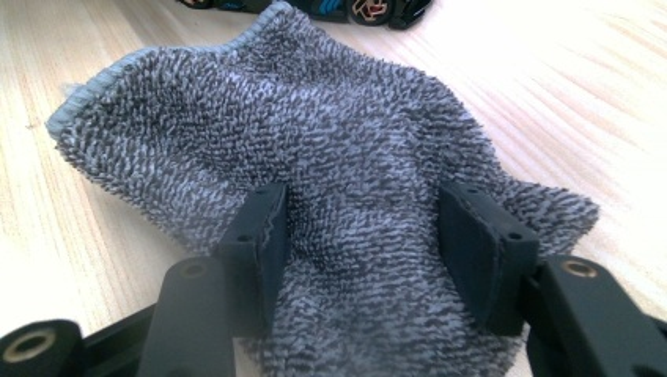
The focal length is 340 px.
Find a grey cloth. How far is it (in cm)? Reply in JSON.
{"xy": [195, 123], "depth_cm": 10.1}
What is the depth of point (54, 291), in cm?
10.8
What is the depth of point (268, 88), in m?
0.108
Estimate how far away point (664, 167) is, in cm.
12.9
